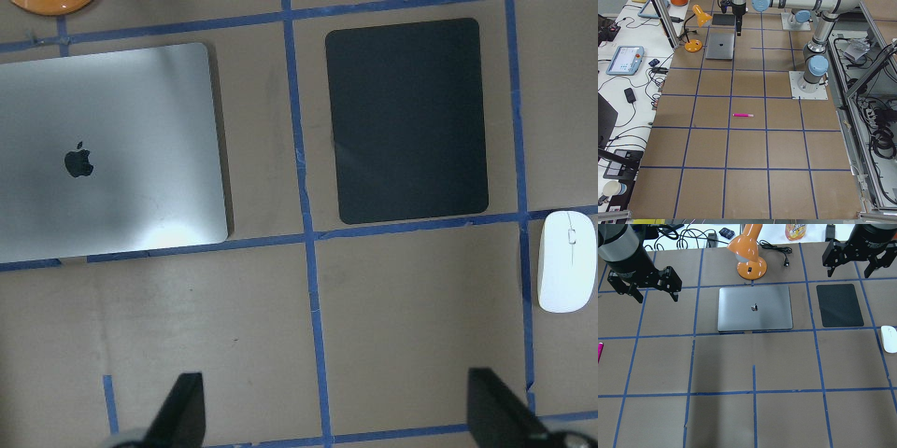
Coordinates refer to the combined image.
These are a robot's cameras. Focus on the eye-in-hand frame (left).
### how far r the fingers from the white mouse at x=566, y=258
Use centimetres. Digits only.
41.2

